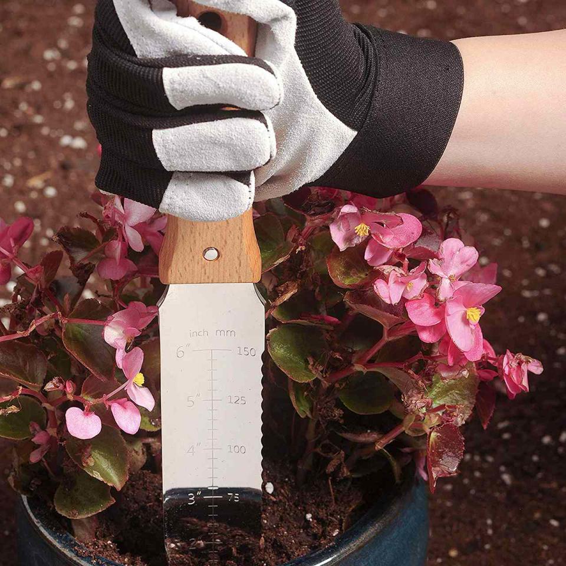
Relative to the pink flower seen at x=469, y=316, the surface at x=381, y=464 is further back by 10 centimeters.
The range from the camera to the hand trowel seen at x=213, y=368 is 61 centimeters.
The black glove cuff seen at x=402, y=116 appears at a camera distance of 60 centimeters.
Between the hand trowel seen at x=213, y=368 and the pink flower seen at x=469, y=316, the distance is 13 centimeters.
